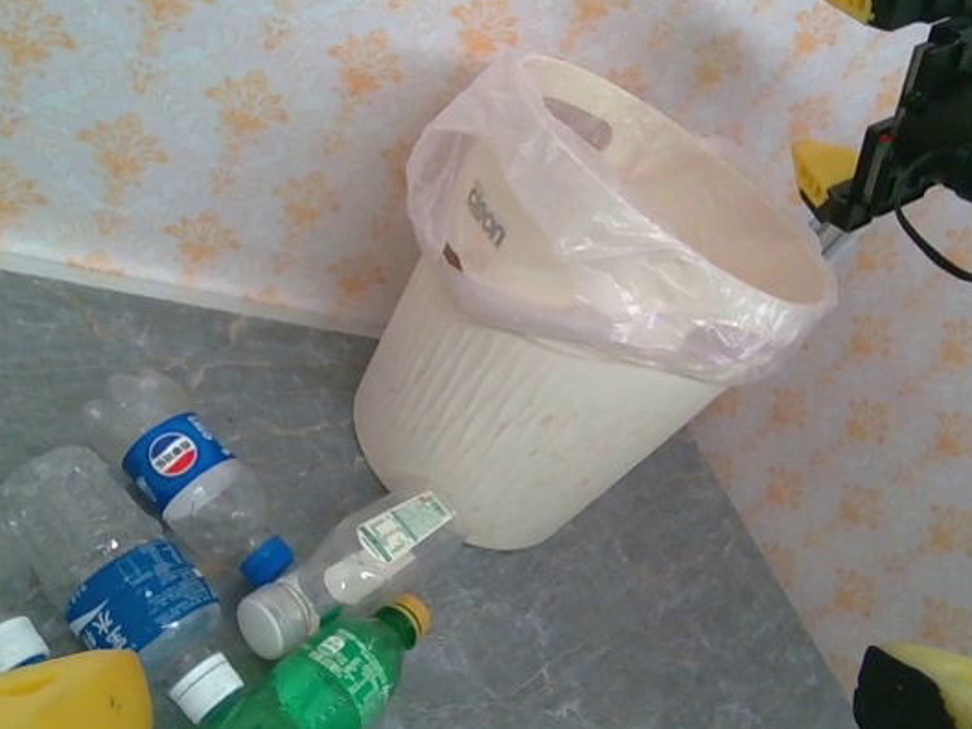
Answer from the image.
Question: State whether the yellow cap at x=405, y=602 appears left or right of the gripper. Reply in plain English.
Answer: With respect to the fingers, the yellow cap at x=405, y=602 is located on the left.

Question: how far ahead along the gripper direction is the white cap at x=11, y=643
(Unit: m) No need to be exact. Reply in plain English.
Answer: The forward distance from the fingertips along the gripper's pointing direction to the white cap at x=11, y=643 is 0.18m.

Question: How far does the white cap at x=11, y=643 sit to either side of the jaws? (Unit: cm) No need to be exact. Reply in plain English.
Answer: The sideways correction needed to align the end effector with the white cap at x=11, y=643 is 22cm left.

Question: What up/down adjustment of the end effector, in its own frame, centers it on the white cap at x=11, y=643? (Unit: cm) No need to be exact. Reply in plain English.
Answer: The TCP, moving up or down in the end effector's frame to center on the white cap at x=11, y=643, needs to go 17cm down.

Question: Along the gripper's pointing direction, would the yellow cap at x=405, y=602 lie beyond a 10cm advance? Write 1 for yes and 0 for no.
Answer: 1

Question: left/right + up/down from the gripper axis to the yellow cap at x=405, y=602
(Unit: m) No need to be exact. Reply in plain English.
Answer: To line the gripper up with the yellow cap at x=405, y=602 in its own frame, it should move 0.06m left and 0.24m down.

